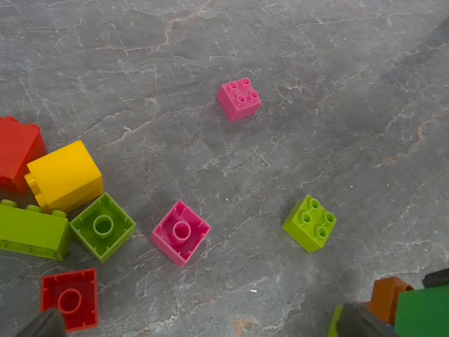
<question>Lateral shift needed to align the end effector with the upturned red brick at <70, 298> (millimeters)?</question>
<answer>left 79 mm</answer>
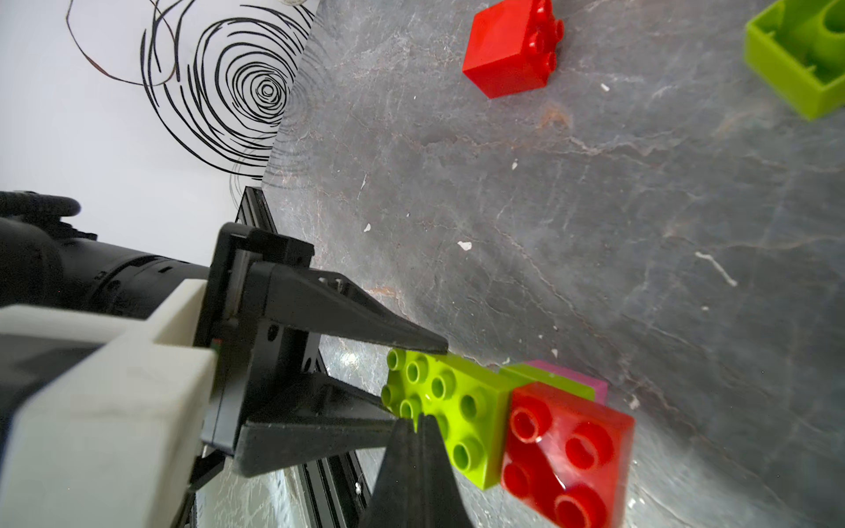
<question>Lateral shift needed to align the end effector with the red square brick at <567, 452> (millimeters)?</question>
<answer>right 45 mm</answer>
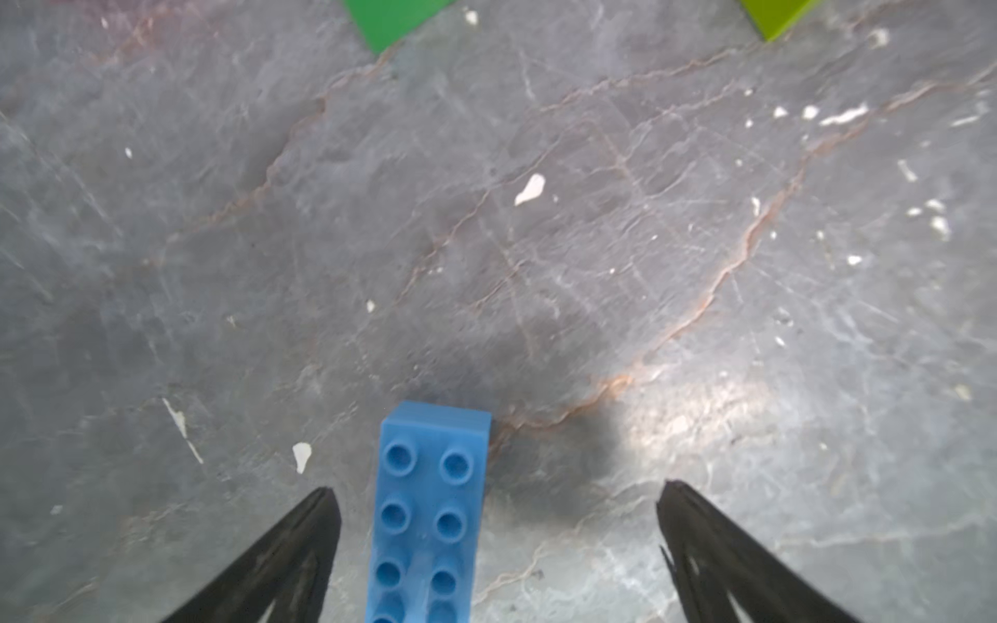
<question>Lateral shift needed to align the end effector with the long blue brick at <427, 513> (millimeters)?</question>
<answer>left 20 mm</answer>
